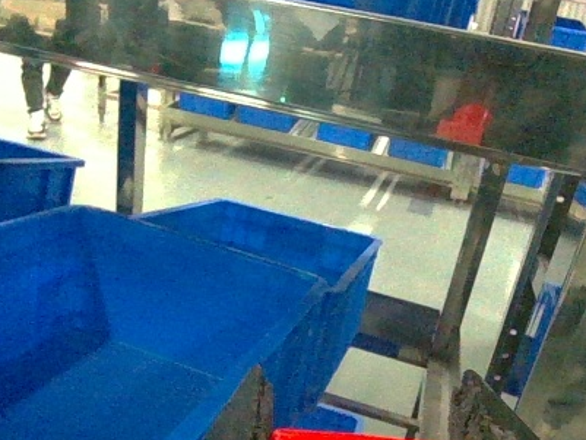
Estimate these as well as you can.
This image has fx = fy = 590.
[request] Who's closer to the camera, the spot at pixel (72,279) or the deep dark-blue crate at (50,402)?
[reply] Looking at the spot at pixel (72,279) and the deep dark-blue crate at (50,402), what sits nearer the lens is the deep dark-blue crate at (50,402).
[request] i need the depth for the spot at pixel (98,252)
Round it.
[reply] The z-distance from the camera to the spot at pixel (98,252) is 73 centimetres.
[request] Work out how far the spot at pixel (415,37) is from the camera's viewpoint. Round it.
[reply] The camera sees the spot at pixel (415,37) at a depth of 23 centimetres.
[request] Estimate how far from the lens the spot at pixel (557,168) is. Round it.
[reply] The spot at pixel (557,168) has a depth from the camera of 22 centimetres.
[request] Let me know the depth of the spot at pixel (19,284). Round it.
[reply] Along the camera's viewing axis, the spot at pixel (19,284) is 64 centimetres out.
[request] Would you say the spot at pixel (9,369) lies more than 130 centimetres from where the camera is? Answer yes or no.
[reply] No
